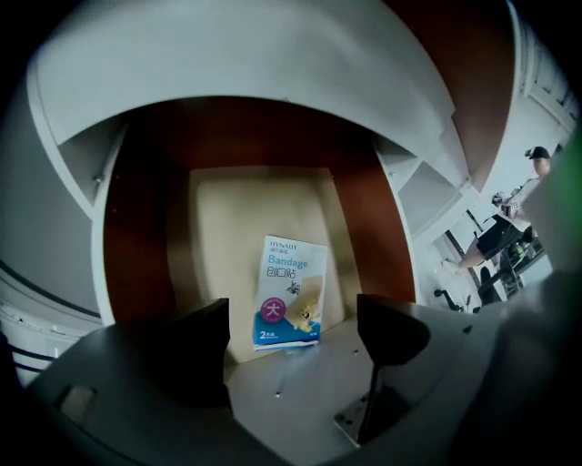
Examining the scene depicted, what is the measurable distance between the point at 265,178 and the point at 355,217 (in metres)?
0.155

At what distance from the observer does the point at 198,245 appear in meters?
0.147

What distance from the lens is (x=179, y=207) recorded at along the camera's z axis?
0.147 metres

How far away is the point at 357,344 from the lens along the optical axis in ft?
0.436

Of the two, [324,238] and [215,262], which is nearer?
[215,262]

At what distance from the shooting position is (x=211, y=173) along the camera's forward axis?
0.559 ft

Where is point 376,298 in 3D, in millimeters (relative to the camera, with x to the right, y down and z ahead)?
(60, 49, 85)

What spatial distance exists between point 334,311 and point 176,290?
21.8 cm

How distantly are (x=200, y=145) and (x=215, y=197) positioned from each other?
0.068 metres

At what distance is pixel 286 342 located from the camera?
5.56 inches

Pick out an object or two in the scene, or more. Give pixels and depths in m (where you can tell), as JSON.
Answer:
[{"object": "bandage box", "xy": [294, 272], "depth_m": 0.163}, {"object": "open drawer", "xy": [136, 238]}]

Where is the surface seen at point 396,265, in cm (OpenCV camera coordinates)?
(13.7, 4.5, 15.7)

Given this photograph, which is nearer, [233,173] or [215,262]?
[215,262]

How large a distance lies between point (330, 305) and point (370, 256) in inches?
3.83

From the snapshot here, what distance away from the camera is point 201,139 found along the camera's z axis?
0.388 feet

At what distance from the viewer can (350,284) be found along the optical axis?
0.698ft

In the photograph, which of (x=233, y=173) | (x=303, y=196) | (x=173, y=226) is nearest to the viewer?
(x=173, y=226)

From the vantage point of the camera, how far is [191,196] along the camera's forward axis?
15.5 cm
